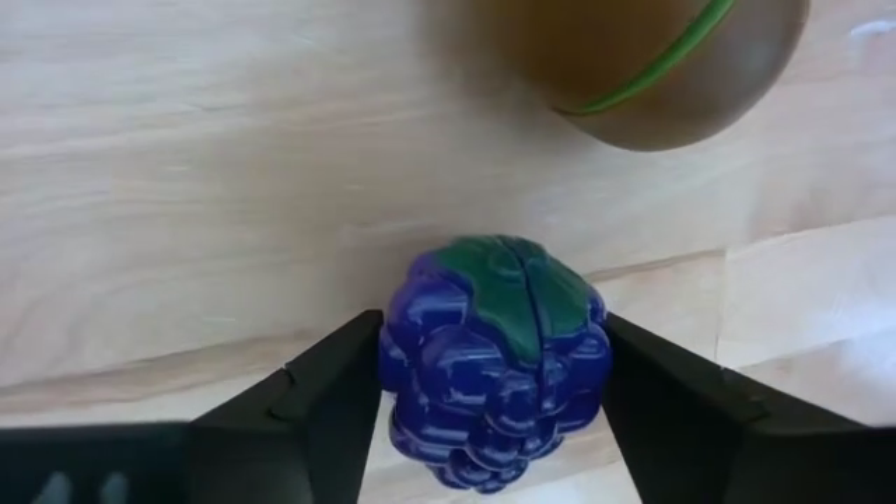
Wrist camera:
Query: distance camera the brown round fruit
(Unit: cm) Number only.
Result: 7.2
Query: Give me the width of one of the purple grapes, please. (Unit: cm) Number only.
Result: 4.5
